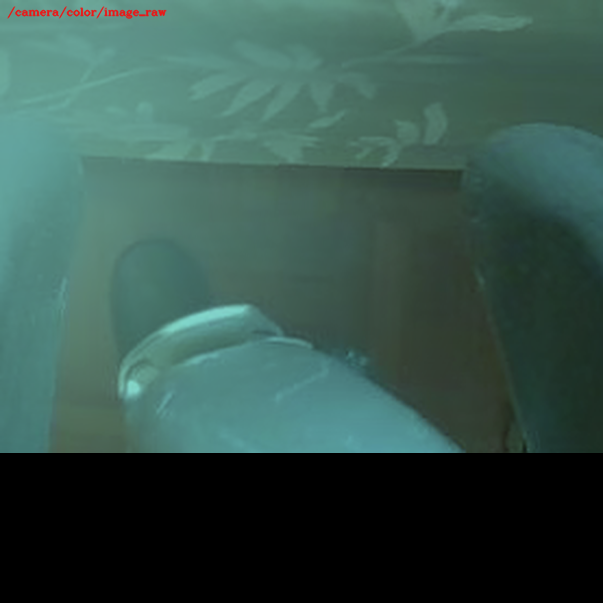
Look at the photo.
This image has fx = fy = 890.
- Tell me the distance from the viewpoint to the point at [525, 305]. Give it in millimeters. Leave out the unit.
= 93
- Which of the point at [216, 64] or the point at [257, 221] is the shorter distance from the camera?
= point at [216, 64]
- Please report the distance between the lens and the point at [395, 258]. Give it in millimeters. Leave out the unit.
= 681
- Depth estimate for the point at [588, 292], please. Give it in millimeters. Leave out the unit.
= 78
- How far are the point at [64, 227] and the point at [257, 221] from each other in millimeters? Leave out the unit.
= 579
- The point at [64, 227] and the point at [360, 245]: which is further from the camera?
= point at [360, 245]
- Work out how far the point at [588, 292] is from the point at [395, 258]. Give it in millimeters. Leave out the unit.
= 605
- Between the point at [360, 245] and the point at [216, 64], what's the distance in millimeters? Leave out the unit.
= 383
